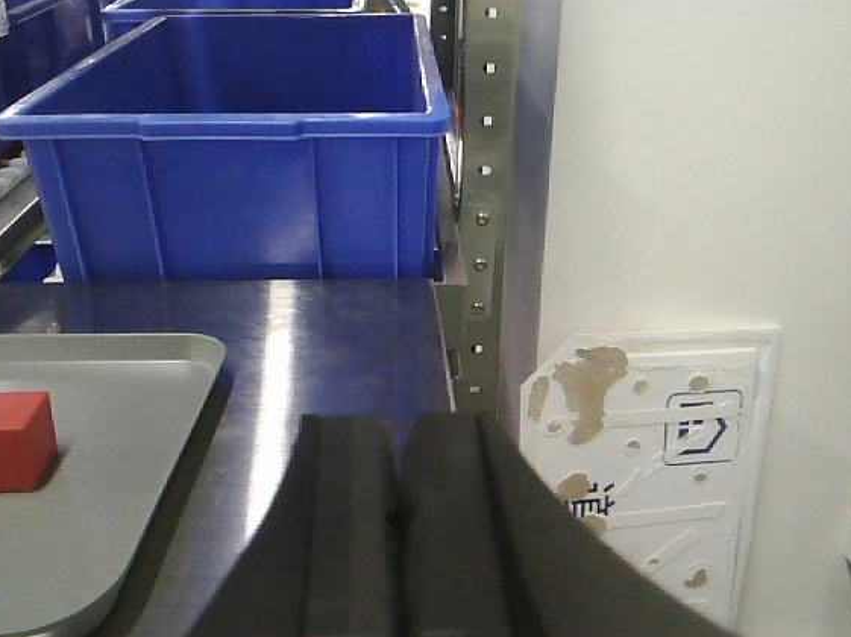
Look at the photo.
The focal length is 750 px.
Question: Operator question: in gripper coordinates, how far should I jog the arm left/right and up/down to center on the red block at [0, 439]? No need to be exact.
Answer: Left 18 centimetres, down 13 centimetres

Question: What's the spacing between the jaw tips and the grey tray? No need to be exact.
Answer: Around 27 centimetres

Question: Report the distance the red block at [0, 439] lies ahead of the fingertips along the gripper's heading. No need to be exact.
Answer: Around 19 centimetres

